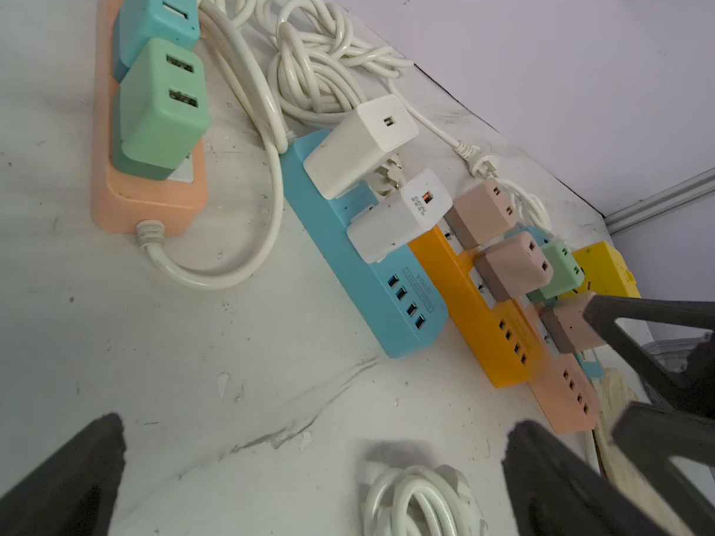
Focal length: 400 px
hmm, the teal plug at (x=156, y=7)... left of my hand or right? left
hmm, the green plug at (x=162, y=107)... left of my hand or right? left
hmm, the peach strip at (x=144, y=202)... left of my hand or right? left
What depth does the camera see the green plug at (x=162, y=107) at (cm)? No need to be exact. Leave out the unit. 16
